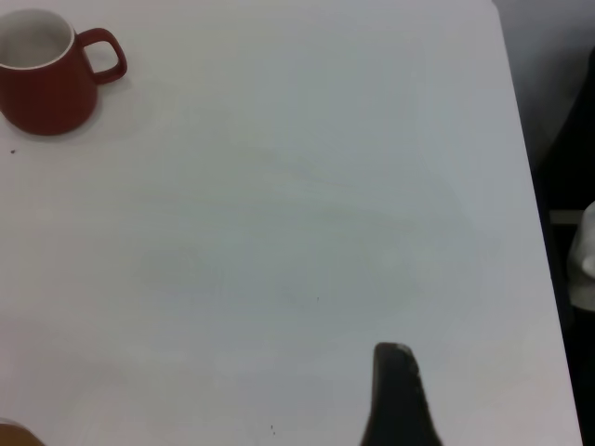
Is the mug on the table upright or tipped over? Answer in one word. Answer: Upright
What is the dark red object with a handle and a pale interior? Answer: A mug
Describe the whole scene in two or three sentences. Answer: A mostly bare white tabletop fills the view, with a dark red mug near the top left corner. A dark gripper finger reaches in from the bottom edge, and a rounded brownish object is just visible in the bottom left corner. Past the table's right edge, the background is dark, with a pale object partly in view.
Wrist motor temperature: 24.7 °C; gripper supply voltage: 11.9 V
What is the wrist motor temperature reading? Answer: The wrist motor temperature is 24.7 °C.
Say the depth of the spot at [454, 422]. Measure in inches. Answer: roughly 17.8 inches
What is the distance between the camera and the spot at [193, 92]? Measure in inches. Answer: roughly 23.5 inches
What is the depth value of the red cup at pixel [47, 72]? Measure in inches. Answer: roughly 19.0 inches
